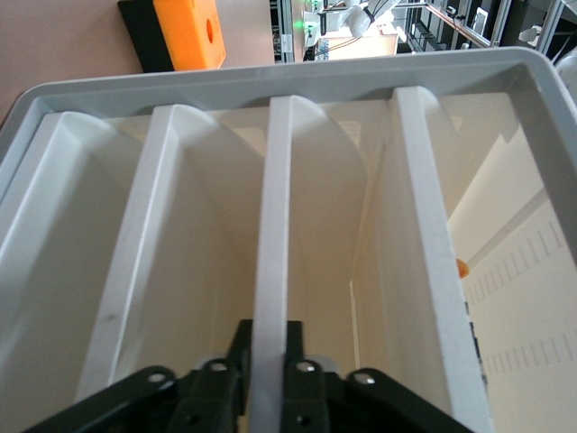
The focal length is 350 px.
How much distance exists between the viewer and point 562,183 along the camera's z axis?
157mm

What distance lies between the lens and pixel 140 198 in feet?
0.547

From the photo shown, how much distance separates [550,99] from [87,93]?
24.5 centimetres

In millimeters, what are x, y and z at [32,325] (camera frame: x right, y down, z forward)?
(-132, 53, 176)

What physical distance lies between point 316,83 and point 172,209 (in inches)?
4.09

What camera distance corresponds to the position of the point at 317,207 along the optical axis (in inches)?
10.98

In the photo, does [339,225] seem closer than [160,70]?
Yes

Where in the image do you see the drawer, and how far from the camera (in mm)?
(270,270), 147 mm

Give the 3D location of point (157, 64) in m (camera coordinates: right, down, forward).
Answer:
(-0.127, -0.148, 0.329)

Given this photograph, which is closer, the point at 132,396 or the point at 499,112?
the point at 132,396

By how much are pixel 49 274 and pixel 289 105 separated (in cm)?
15.9

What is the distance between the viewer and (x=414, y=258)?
156mm

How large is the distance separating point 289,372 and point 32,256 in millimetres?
151

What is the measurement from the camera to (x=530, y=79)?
0.584ft

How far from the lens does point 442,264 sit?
0.138 metres

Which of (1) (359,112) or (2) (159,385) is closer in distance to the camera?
(2) (159,385)

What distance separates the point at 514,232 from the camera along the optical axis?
7.99 inches

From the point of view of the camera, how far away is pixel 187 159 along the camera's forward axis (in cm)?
21.5
